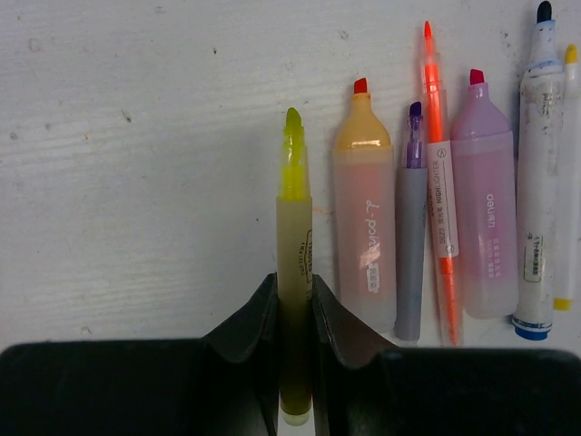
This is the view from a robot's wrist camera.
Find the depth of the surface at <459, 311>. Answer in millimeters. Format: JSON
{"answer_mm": 160}
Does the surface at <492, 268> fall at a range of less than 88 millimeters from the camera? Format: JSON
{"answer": false}
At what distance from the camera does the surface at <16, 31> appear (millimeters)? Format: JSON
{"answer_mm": 128}
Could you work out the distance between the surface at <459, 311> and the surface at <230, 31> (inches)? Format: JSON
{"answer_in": 6.0}
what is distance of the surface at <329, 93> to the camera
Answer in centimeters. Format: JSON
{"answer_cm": 14.1}
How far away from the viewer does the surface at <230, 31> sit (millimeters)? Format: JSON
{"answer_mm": 134}
